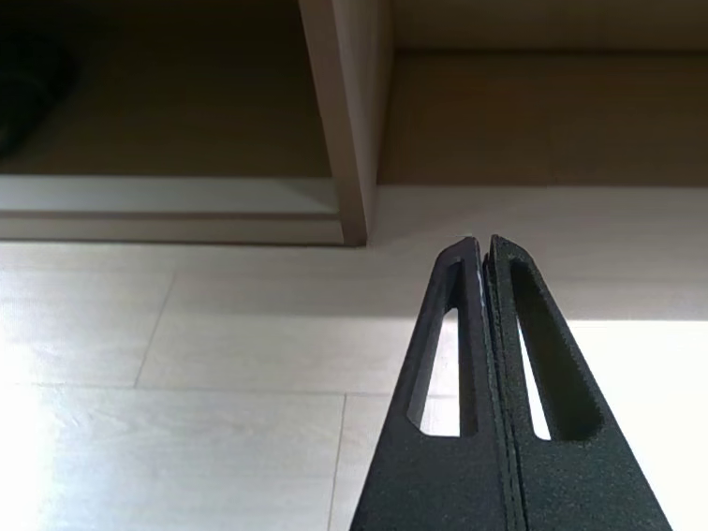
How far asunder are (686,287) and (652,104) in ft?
1.34

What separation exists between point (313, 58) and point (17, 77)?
2.123 ft

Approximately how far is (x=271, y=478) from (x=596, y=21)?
1.00m

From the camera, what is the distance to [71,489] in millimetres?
787

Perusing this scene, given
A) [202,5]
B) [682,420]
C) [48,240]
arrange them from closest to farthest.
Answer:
[682,420] → [48,240] → [202,5]

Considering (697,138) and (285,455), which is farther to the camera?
(697,138)

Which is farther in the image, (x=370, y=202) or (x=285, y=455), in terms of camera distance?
(x=370, y=202)

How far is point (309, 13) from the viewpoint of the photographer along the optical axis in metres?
0.66

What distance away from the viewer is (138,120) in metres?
1.09

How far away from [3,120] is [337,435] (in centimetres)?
74.1

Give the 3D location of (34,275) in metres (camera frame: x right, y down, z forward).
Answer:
(-0.487, 0.017, 1.005)

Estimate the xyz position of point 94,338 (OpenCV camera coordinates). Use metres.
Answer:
(-0.366, 0.105, 0.919)

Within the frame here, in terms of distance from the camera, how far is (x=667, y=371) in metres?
0.77

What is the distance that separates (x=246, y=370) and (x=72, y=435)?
9.11 inches

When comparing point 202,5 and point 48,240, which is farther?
point 202,5

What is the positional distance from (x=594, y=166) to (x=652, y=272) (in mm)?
231

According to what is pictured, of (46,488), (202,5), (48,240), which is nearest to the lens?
(46,488)

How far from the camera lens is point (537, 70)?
1.17m

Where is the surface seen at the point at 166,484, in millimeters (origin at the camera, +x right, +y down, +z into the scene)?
(-227, 269, 773)

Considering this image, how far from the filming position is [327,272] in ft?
3.08

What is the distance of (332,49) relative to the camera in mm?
700

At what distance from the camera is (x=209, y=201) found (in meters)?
0.95

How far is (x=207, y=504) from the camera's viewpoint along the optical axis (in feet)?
2.46
